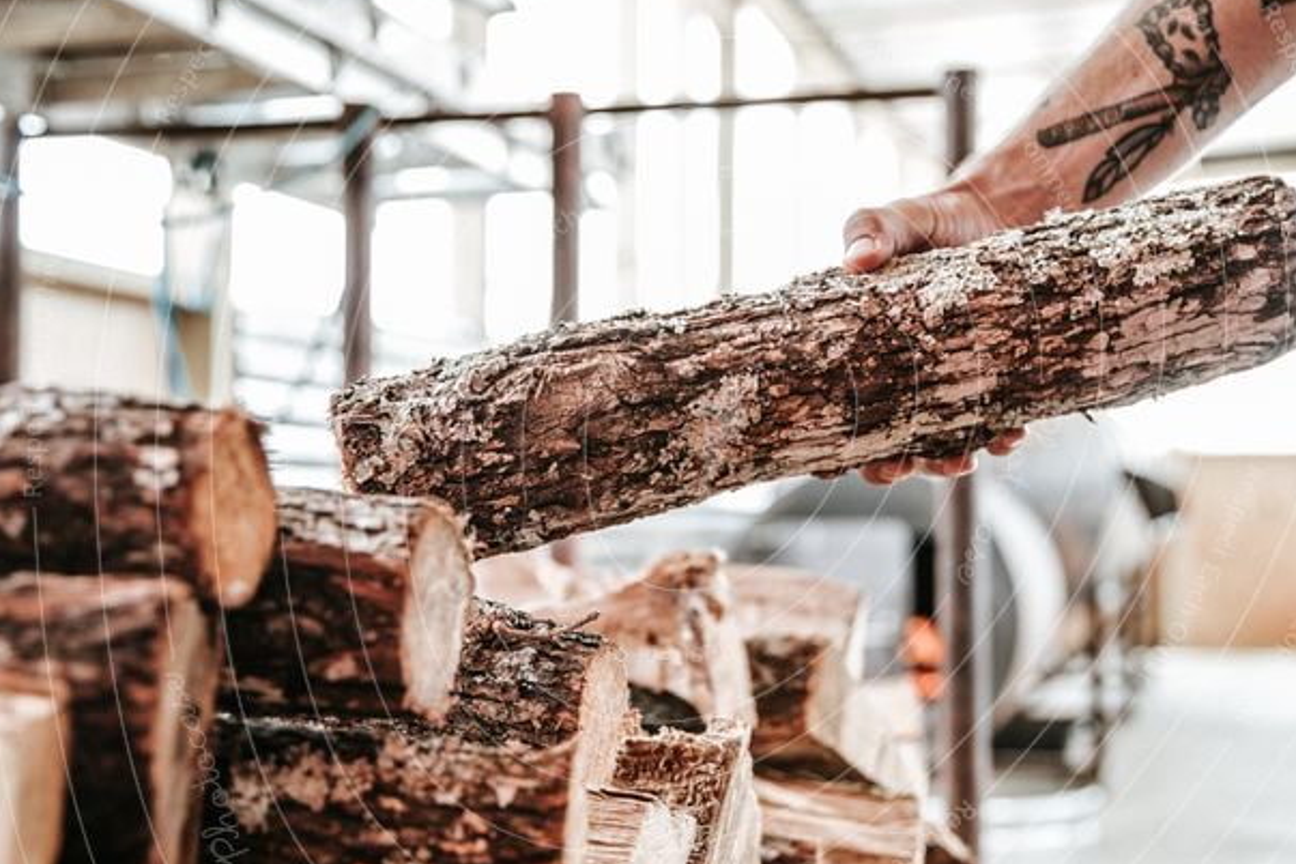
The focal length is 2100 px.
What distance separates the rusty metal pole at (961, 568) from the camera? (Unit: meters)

1.6 meters.

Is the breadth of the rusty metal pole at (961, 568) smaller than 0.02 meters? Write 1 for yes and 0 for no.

0

